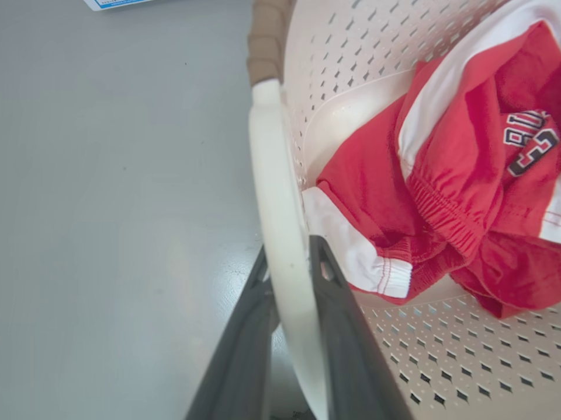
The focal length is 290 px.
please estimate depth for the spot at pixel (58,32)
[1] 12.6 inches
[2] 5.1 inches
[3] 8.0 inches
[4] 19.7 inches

[3] 8.0 inches

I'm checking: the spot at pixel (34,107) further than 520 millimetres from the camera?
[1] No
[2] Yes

[1] No

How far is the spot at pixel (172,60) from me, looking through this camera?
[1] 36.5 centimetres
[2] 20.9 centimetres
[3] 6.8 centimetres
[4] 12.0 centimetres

[2] 20.9 centimetres

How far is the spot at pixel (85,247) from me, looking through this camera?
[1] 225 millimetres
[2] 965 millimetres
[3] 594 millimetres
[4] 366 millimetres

[1] 225 millimetres

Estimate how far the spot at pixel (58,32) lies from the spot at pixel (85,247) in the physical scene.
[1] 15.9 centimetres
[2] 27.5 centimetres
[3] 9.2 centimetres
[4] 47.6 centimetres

[1] 15.9 centimetres

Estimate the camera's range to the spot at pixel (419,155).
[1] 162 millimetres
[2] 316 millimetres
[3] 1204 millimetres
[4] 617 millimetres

[1] 162 millimetres

